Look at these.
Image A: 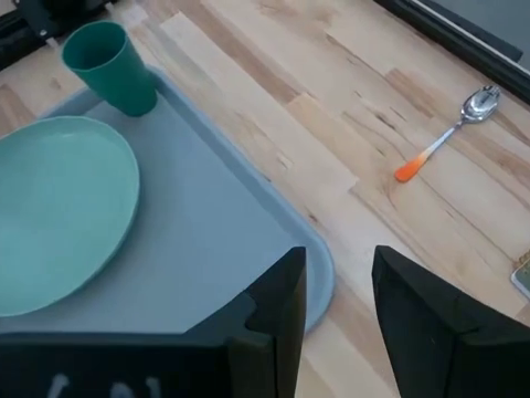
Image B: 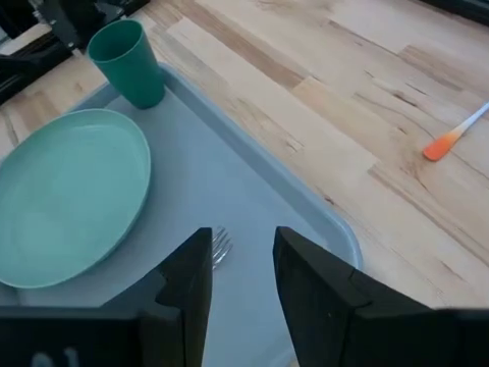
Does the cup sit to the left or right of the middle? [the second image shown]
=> Left.
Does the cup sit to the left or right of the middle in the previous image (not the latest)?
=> Left.
